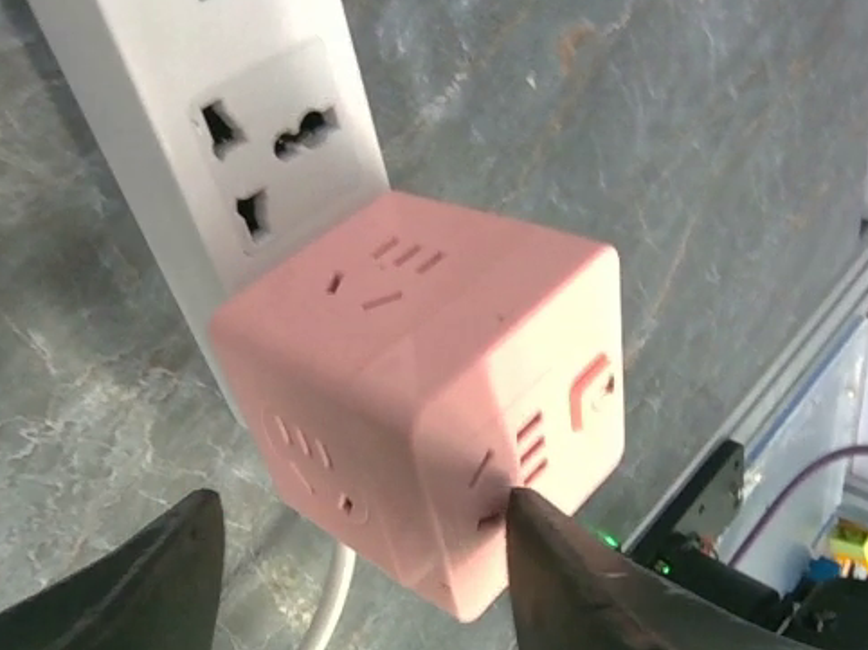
gripper has to go right for the pink cube socket seen at <418, 348>? Reply YES or NO. YES
The white power strip seen at <207, 60>: nearer than 20 centimeters to the end effector's fingertips? Reply YES or NO. YES
Estimate how much forward motion is left before the fingertips draw level with the pink cube socket seen at <418, 348>. approx. 1.1 centimeters
